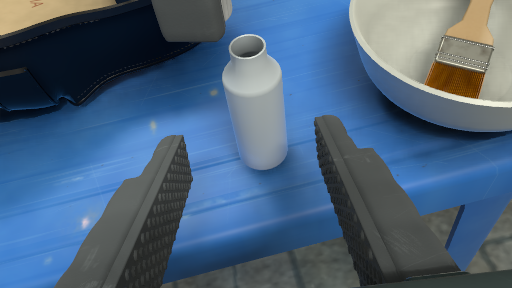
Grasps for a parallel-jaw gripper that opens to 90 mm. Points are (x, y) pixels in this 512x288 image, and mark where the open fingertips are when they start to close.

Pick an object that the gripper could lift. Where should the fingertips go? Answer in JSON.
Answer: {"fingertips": [[220, 75], [293, 113]]}

